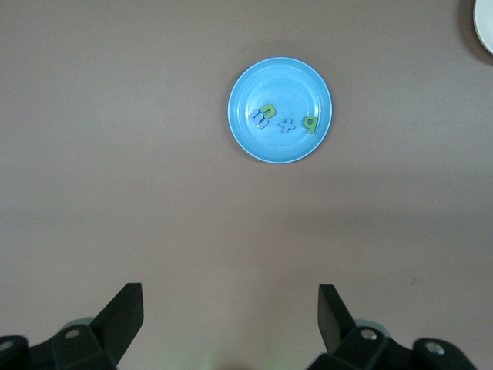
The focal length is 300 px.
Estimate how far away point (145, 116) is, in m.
0.605
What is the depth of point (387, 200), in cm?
62.0
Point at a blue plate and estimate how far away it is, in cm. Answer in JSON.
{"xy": [280, 108], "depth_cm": 58.9}
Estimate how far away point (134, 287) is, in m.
0.143
